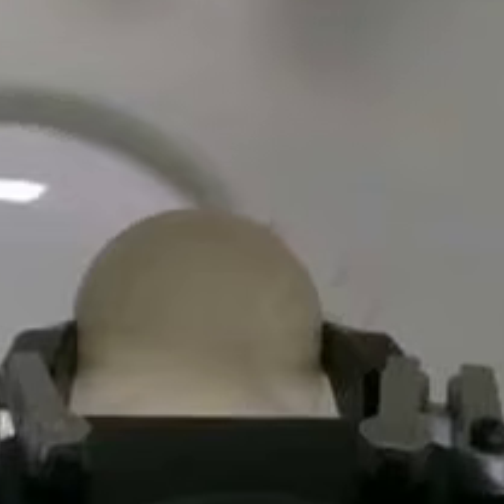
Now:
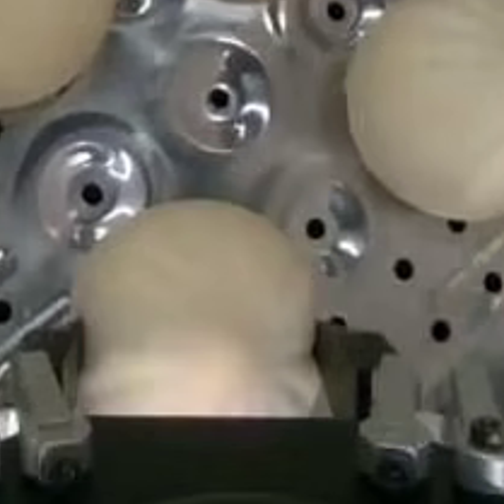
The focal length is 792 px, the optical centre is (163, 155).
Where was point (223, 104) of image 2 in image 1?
out of view
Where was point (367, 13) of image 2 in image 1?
out of view
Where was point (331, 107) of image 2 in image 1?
out of view
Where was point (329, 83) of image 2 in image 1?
out of view
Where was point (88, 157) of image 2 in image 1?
out of view
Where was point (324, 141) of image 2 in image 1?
out of view
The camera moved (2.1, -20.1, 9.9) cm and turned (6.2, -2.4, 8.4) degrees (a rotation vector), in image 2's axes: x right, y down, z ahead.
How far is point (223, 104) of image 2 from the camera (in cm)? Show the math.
In image 1: out of view, so can't triangulate
Depth by eye ≈ 25.3 cm
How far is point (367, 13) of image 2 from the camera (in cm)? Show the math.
In image 1: out of view, so can't triangulate
Depth by eye ≈ 26.3 cm
